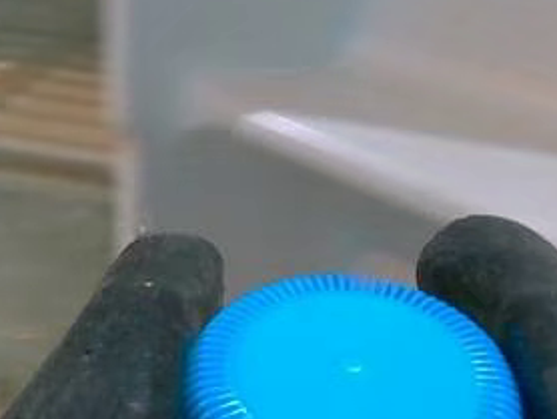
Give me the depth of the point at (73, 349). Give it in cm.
6.9
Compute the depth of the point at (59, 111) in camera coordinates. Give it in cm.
55.5
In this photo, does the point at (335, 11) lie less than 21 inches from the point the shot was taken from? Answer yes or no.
yes
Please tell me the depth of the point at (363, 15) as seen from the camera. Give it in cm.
26.4
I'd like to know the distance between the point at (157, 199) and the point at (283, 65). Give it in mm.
58
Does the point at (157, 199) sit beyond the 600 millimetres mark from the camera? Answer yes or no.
no
